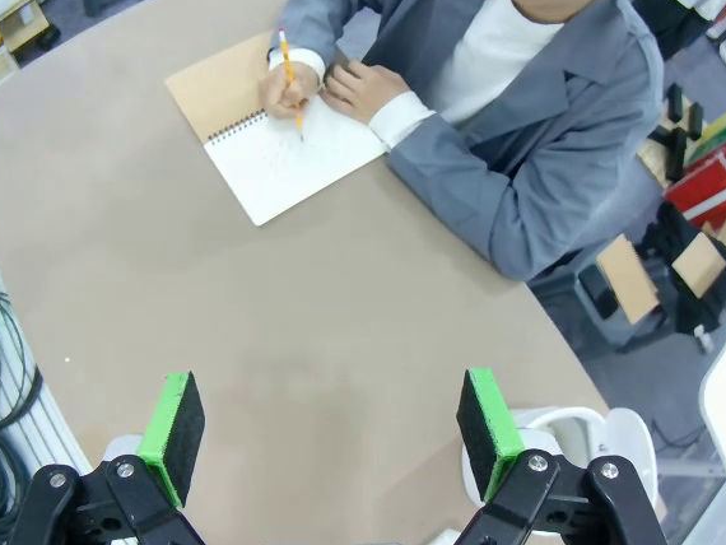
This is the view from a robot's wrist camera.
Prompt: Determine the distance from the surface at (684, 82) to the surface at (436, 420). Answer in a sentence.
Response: The surface at (684, 82) and the surface at (436, 420) sit about 112.6 inches from each other.

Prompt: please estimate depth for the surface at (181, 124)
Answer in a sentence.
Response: The distance between the lens and the surface at (181, 124) is 23.1 inches.

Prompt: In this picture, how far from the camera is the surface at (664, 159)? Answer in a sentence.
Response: From the lens, the surface at (664, 159) is about 76.2 inches away.

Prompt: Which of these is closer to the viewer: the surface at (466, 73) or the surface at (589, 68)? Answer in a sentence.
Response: From the camera's viewpoint, the closer of the surface at (466, 73) and the surface at (589, 68) is the surface at (589, 68).

